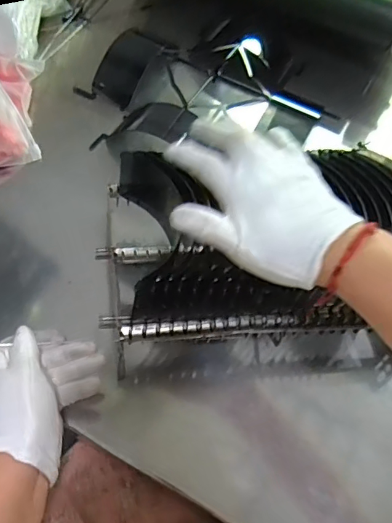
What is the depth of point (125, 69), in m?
0.661
